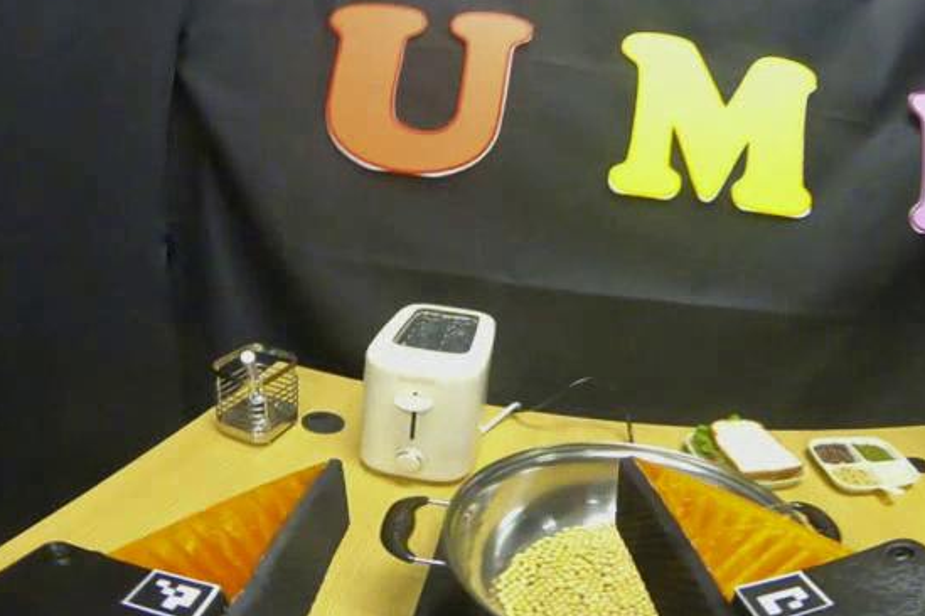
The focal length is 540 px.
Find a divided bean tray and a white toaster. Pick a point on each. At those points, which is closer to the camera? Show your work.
Divided bean tray: pixel (860, 458), depth ≈ 55.6 cm
White toaster: pixel (428, 389), depth ≈ 48.1 cm
Compare the depths: 48.1 < 55.6
Closer: white toaster
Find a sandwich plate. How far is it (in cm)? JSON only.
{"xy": [750, 446], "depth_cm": 57.6}
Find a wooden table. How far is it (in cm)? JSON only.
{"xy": [164, 483], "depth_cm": 38.3}
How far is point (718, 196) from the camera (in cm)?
78.2
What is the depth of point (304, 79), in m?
0.77
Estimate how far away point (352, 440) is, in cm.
55.7
